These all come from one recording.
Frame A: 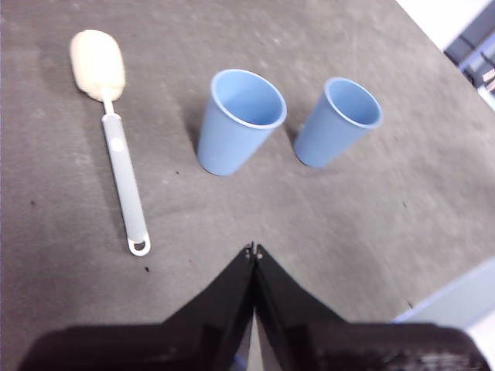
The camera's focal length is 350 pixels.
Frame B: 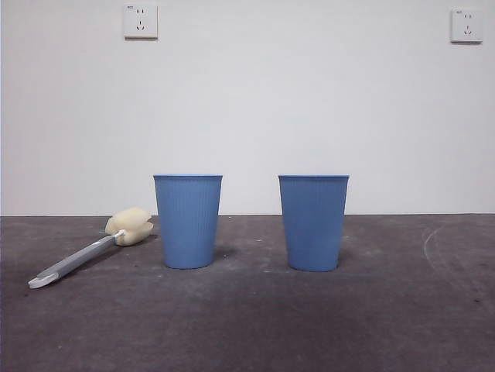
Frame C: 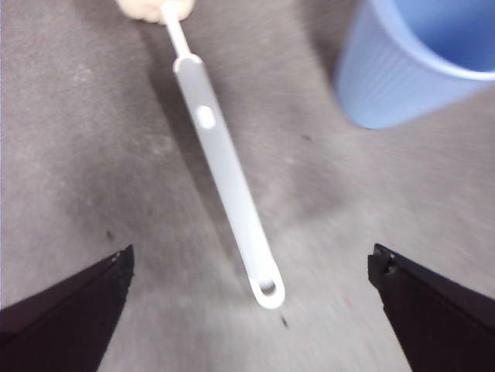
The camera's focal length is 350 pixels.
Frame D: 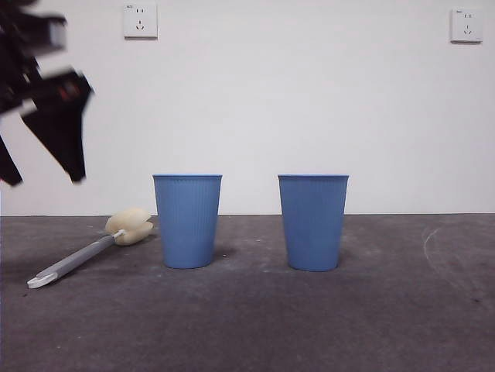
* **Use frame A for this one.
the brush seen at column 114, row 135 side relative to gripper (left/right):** left
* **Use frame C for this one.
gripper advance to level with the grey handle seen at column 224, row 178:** 9.3 cm
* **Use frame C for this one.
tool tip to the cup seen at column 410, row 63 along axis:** 4.6 cm
